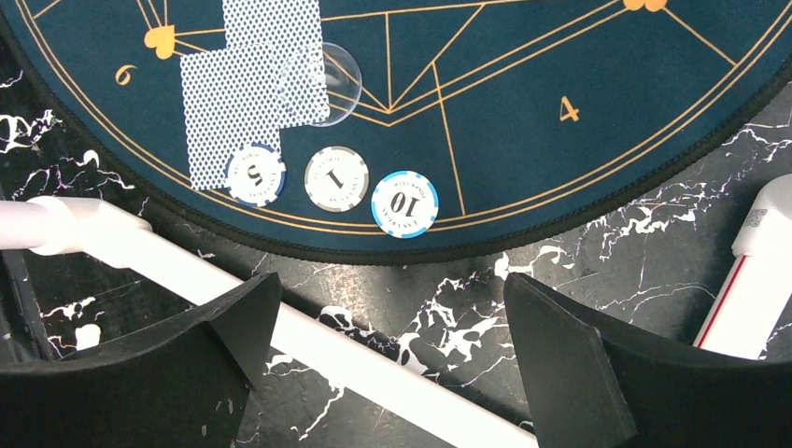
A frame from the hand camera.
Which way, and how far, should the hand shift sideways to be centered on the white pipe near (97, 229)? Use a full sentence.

The off-center distance of the white pipe near (97, 229) from the gripper centerline is 176mm left.

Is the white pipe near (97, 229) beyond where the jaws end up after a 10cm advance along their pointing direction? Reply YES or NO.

NO

